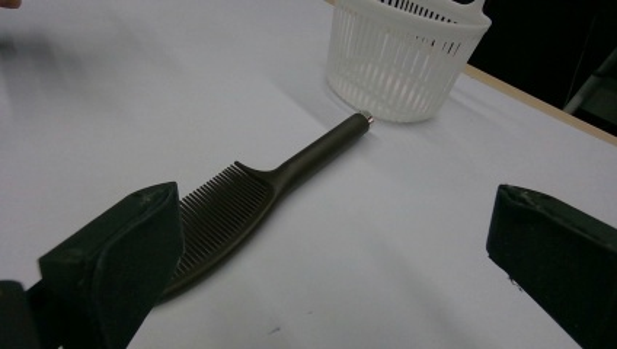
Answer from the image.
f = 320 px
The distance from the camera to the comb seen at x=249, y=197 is 20 cm.
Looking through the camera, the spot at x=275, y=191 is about 20 cm away.
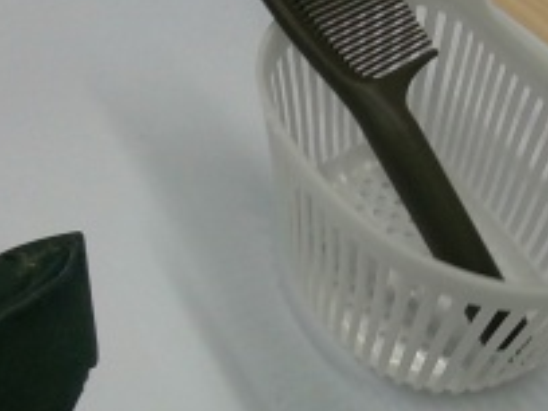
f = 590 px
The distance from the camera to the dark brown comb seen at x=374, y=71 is 19 cm.
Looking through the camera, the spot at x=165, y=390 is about 22 cm away.
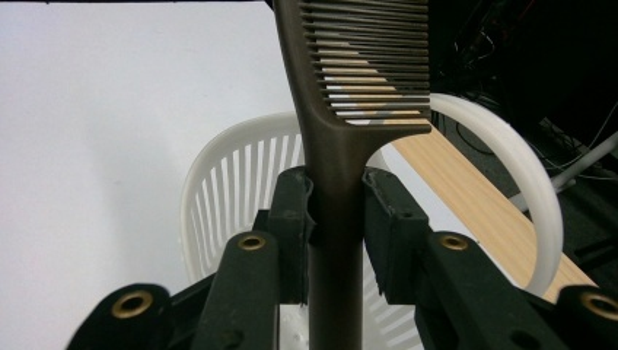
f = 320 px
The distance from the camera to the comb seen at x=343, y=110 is 10 cm.
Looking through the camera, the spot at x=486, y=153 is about 144 cm away.
